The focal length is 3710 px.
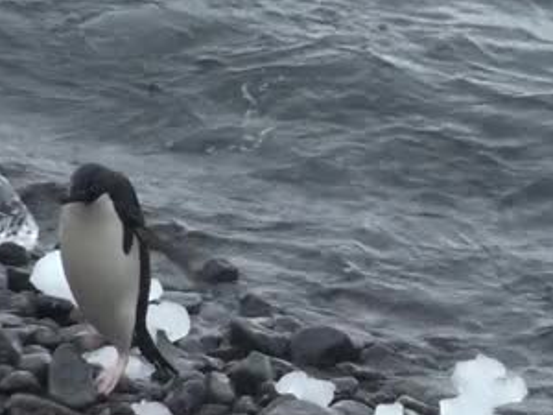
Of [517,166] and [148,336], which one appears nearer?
[148,336]

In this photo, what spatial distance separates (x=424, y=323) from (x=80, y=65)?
239 inches

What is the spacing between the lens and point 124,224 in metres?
15.0

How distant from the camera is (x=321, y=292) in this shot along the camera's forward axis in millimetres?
17544

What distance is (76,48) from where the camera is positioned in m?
23.2

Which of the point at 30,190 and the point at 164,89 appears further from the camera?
the point at 164,89

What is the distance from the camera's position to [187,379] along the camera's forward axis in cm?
1426

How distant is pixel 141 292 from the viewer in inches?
587

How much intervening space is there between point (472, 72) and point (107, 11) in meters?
2.47

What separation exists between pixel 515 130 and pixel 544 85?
140cm

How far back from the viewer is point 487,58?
24326 millimetres

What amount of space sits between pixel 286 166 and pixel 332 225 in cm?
136

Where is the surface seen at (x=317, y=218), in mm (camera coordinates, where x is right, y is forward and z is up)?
(216, 19313, -58)

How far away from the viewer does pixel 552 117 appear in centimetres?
2269

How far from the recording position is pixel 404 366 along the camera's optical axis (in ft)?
52.5

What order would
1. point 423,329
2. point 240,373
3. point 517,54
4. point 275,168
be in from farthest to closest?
point 517,54 > point 275,168 > point 423,329 > point 240,373

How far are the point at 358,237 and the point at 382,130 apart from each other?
2915 millimetres

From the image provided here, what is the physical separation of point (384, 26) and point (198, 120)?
3756 mm

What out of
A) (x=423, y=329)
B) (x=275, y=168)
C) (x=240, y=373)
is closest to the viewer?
(x=240, y=373)

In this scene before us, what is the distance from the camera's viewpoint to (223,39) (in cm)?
2385

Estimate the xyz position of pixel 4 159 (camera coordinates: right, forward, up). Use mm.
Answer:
(-1415, 19339, 249)

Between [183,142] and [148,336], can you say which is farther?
[183,142]

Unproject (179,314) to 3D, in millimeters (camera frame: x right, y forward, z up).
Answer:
(-407, 15620, -450)
